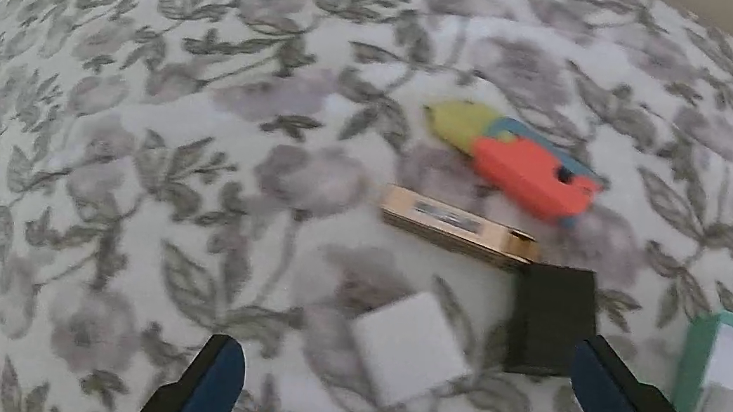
Prompt: Which side of the image would the shallow teal-rimmed white box located at (701,339) move toward on its way to the tan lighter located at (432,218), the left or the right?
Response: left

Prompt: To reach the shallow teal-rimmed white box located at (701,339), does the white block located at (408,342) need to go left or right, judging by the image?
Response: right

Prompt: If the robot picked up the tan lighter, which way would it have to carry it in the image to reach the shallow teal-rimmed white box located at (701,339), down or up?
Response: down

Prompt: Is the 7 cm opening of the gripper too small for the white block located at (408,342)? Yes or no?
Response: No

Prompt: Considering only the image's vertical axis, to reach the white block located at (408,342), which way does the tan lighter need to move?
Response: down

